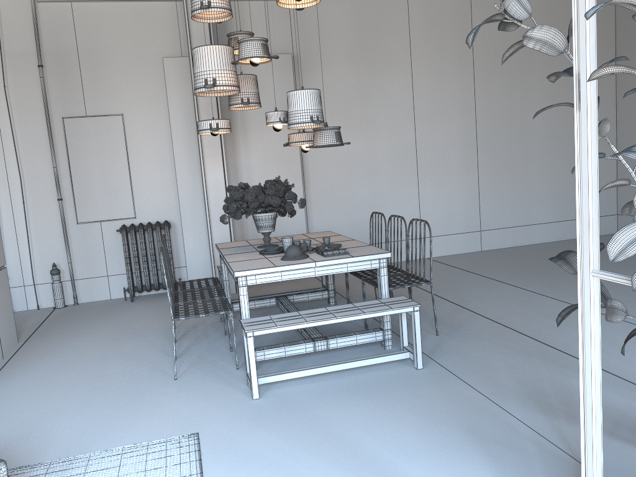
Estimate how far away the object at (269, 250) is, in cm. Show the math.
Opposite edges: (259, 250), (283, 250)
Physical size ≈ 21.1 cm
Size in the image = 283 - 259 = 24 px
Focal length ≈ 550 px
Distance = focal length · physical size / size in the image = 550 · 21.1 / 24 = 483.5 cm
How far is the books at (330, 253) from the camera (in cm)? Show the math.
Opposite edges: (318, 254), (348, 251)
Physical size ≈ 24.4 cm
Size in the image = √((348 - 318)² + (254 - 251)²) = 30 px
Distance = focal length · physical size / size in the image = 550 · 24.4 / 30 = 447.3 cm
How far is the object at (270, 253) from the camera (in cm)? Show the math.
Opposite edges: (259, 252), (283, 251)
Physical size ≈ 21.4 cm
Size in the image = √((283 - 259)² + (252 - 251)²) = 24 px
Distance = focal length · physical size / size in the image = 550 · 21.4 / 24 = 490.4 cm
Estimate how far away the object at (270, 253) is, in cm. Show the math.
Opposite edges: (259, 252), (283, 252)
Physical size ≈ 21.3 cm
Size in the image = 283 - 259 = 24 px
Distance = focal length · physical size / size in the image = 550 · 21.3 / 24 = 488.1 cm
